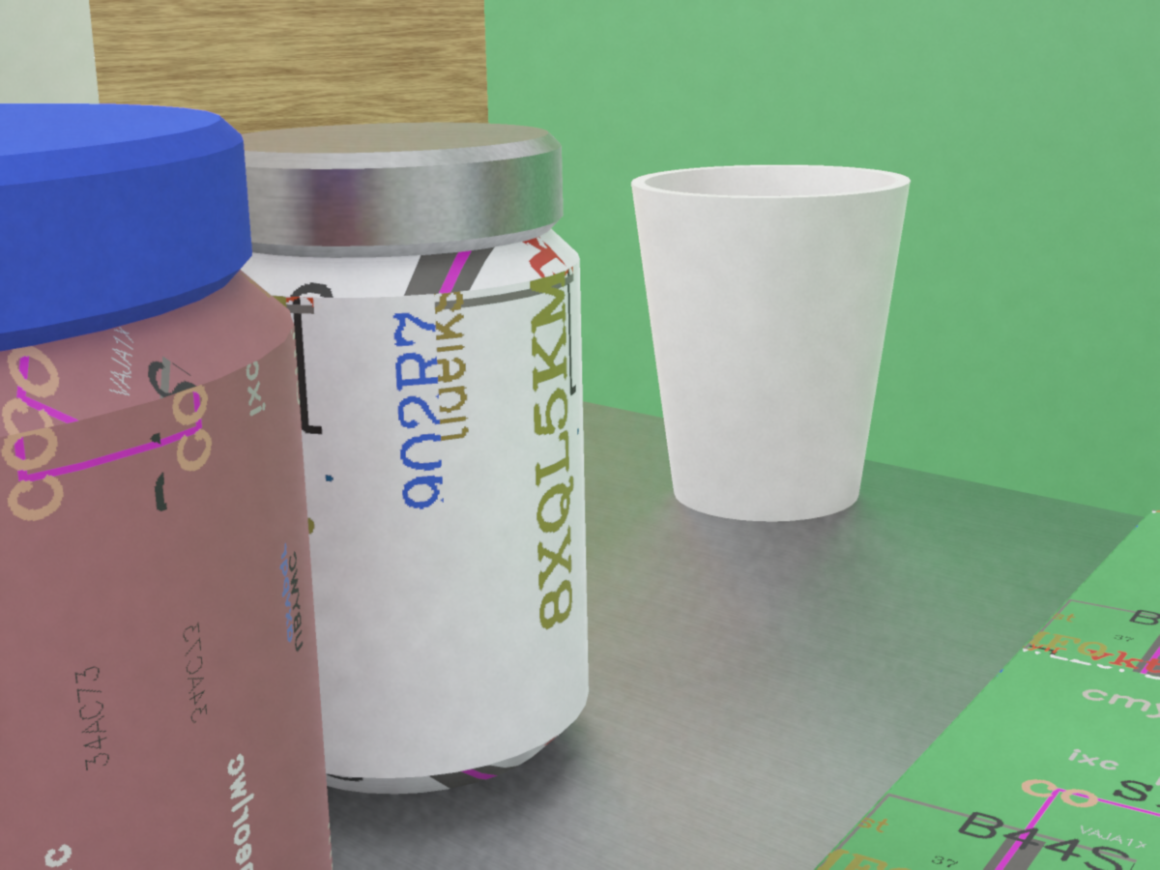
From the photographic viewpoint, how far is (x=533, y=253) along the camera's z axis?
241 mm

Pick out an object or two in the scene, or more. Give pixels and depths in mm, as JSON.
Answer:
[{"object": "cup", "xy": [768, 329], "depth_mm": 360}]

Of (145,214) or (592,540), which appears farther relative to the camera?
(592,540)

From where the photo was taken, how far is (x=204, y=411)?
13.3cm

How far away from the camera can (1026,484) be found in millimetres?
783

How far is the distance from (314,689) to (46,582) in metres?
0.044

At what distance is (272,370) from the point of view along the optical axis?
14.5 centimetres

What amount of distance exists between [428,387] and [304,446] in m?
0.021

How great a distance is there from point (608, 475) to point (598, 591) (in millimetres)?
84

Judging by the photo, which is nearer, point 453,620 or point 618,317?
point 453,620

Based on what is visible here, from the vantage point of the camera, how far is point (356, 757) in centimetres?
24.6

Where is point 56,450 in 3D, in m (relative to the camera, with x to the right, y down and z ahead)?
(-0.040, 0.001, 0.121)

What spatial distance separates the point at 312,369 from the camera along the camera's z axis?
0.230m

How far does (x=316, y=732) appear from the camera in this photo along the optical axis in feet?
0.531

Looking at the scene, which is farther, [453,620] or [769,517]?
[769,517]

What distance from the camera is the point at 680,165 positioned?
34.88 inches

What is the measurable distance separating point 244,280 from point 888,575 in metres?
0.218

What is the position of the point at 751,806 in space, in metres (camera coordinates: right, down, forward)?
(0.027, 0.058, 0.247)
